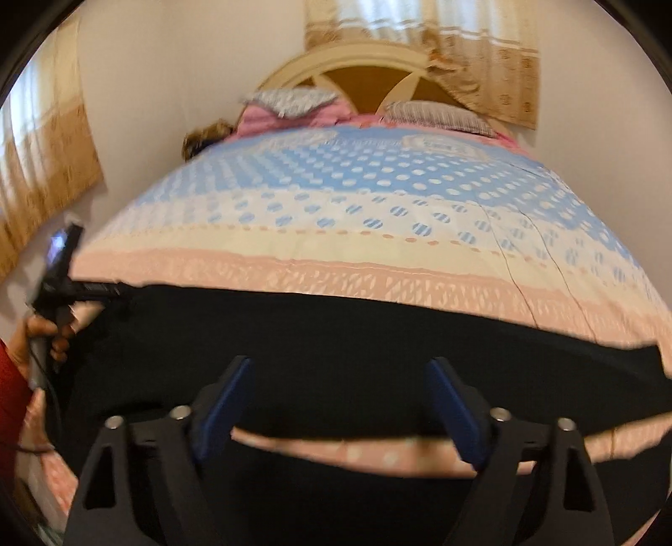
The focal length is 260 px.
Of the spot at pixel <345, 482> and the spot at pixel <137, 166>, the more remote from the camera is the spot at pixel <137, 166>.
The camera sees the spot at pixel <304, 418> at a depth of 16.5cm.
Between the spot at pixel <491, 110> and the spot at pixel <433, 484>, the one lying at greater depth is the spot at pixel <491, 110>.
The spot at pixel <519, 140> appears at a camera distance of 118.9cm.
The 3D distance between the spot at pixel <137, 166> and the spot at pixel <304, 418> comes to 190.1cm.
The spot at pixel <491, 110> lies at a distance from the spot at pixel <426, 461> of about 175.0cm.
